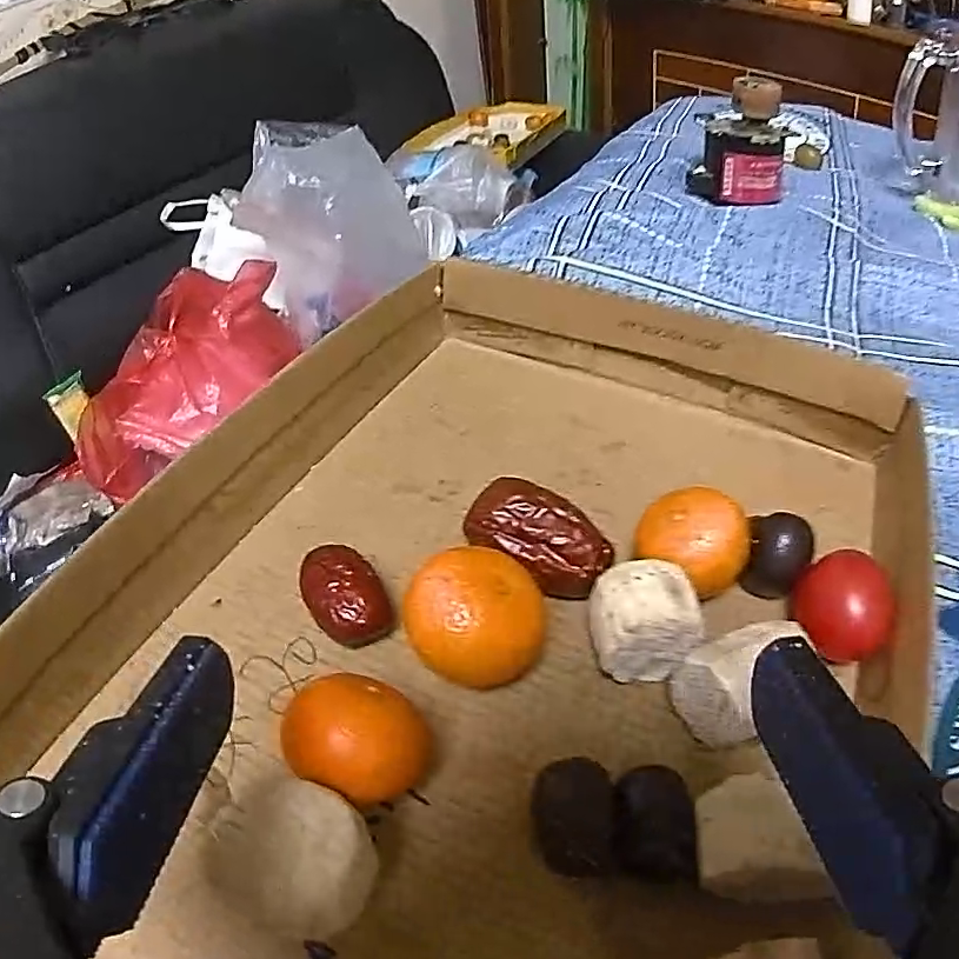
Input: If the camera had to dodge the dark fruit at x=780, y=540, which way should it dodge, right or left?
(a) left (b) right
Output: a
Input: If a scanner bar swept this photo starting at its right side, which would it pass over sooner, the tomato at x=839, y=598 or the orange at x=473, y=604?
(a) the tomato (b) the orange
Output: a
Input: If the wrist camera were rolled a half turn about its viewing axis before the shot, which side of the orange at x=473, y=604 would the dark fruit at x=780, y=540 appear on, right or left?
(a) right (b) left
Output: b
